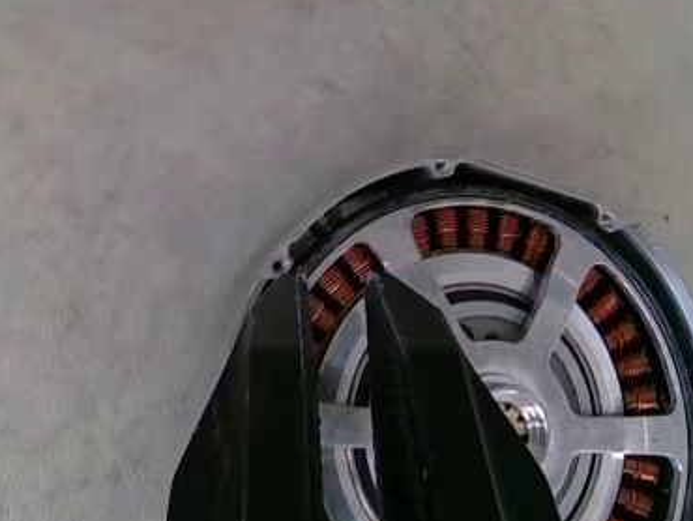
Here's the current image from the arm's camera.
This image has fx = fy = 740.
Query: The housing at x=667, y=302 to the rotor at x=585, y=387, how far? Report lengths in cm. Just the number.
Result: 2.1
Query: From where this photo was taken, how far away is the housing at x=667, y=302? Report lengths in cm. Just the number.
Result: 13.8
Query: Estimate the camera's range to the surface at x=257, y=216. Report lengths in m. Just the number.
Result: 0.151
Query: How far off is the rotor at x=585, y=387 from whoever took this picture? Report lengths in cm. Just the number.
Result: 13.5
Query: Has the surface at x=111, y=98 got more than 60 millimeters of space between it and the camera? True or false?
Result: True
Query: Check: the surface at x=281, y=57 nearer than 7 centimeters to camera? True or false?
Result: False
